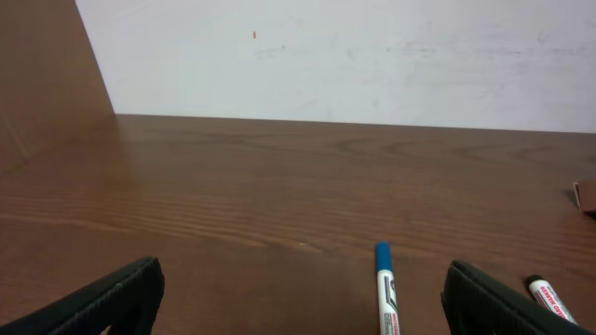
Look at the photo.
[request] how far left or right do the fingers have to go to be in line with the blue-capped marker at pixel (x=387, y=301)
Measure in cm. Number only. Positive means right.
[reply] 7.3
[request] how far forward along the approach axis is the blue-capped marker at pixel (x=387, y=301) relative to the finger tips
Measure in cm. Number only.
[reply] 10.5
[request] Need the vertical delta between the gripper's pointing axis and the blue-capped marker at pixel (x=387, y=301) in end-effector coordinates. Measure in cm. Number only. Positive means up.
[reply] -13.8
